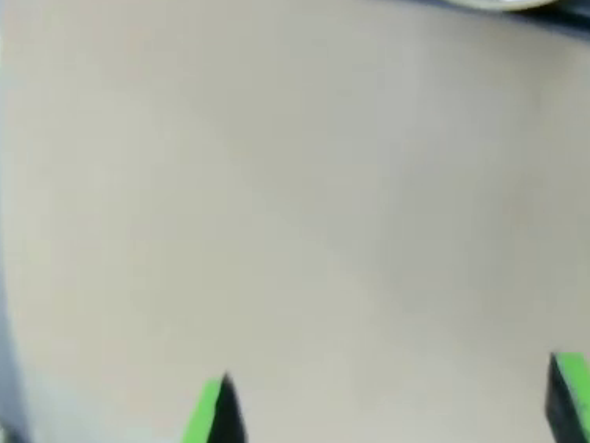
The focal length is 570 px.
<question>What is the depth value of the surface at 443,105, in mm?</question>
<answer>333 mm</answer>
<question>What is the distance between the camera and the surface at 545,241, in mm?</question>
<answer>338 mm</answer>
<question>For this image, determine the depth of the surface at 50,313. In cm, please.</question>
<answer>55.1 cm</answer>
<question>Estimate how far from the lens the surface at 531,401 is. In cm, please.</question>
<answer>38.1 cm</answer>
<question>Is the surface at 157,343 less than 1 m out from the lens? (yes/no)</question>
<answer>yes</answer>
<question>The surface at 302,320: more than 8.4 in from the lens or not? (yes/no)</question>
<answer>yes</answer>
